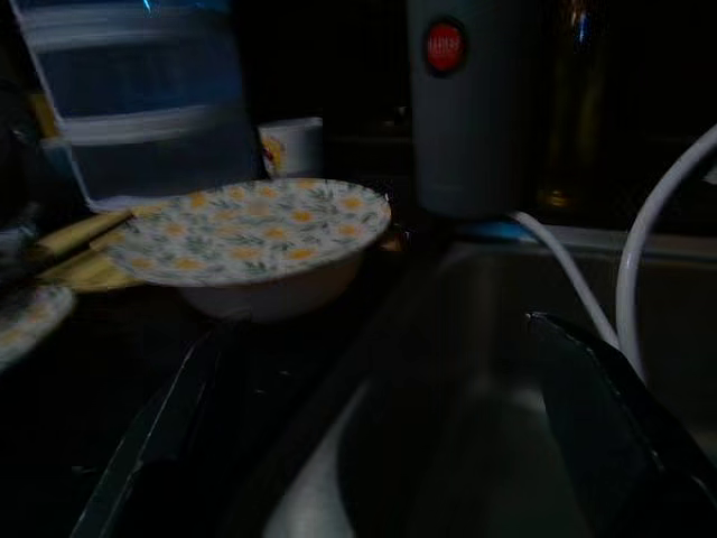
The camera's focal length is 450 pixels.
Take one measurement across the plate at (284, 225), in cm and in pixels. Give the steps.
True span: about 19.9 cm
Edges: (113, 260), (388, 205)
Span in the image = sqrt((388 - 113)^2 + (260 - 205)^2) = 280 px
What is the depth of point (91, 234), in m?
0.408
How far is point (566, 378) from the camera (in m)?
0.090
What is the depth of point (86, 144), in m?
0.496
